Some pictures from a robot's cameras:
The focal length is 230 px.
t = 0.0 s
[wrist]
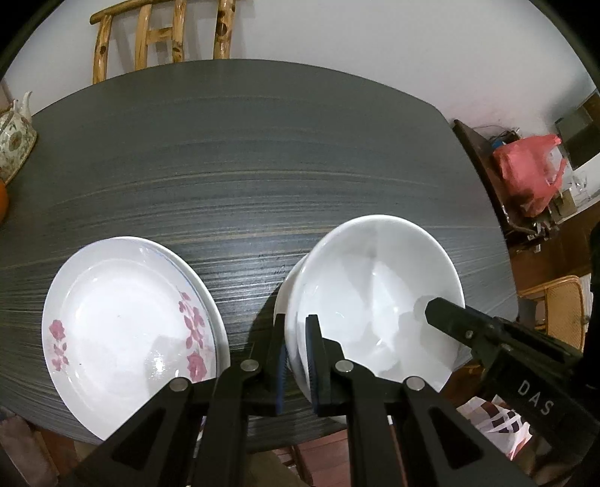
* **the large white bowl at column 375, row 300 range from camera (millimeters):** 157
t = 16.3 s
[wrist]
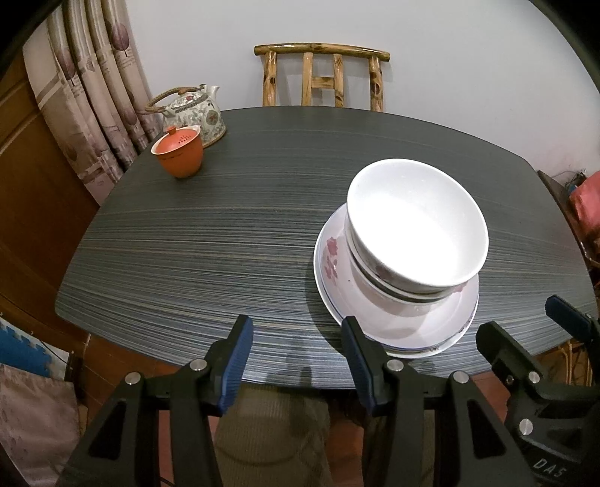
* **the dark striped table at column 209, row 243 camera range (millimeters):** 264
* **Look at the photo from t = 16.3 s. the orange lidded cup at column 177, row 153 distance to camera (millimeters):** 287
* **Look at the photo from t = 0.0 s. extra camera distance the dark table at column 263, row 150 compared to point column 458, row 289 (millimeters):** 118
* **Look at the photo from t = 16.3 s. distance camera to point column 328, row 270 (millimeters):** 202
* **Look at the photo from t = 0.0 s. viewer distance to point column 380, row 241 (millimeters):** 147
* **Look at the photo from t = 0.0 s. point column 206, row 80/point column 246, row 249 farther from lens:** point column 206, row 80
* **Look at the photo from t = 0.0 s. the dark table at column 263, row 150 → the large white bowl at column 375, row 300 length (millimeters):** 208
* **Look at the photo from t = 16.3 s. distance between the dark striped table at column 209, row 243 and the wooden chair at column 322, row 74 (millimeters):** 639
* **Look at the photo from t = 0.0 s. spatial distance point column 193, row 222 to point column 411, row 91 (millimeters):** 661
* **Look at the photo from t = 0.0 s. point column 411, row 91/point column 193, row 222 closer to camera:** point column 193, row 222
